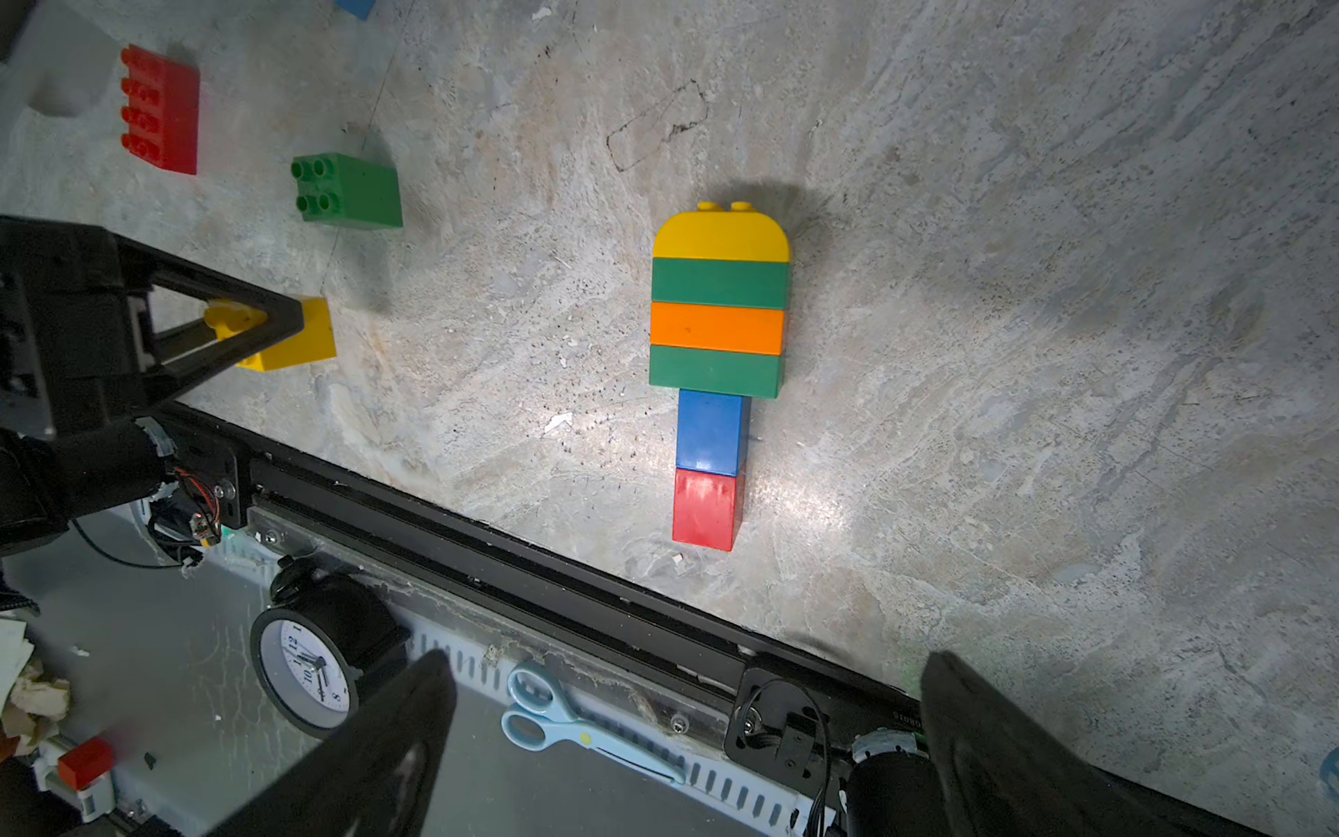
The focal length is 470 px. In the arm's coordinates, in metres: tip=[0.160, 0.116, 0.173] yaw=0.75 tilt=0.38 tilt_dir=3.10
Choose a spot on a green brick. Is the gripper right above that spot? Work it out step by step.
Green brick: at (346, 187)
Going straight down, the gripper lands at: (770, 451)
Offset right in the picture ≈ -0.232 m
Offset up in the picture ≈ 0.131 m
Picture right, in the arm's axes = (cos(yaw), sin(yaw)) = (cos(0.75), sin(0.75)) = (0.732, 0.682)
Picture up, in the arm's axes = (-sin(yaw), cos(yaw)) = (-0.682, 0.732)
Move = offset right × picture right + offset up × picture up = -0.232 × (0.732, 0.682) + 0.131 × (-0.682, 0.732) = (-0.259, -0.062) m
Target = tip + move = (0.160, 0.116) + (-0.259, -0.062) = (-0.099, 0.054) m
Distance to move = √((-0.259)² + (-0.062)²) = 0.266 m
Lined up (within 0.02 m)? 0.266 ≥ 0.02, so no
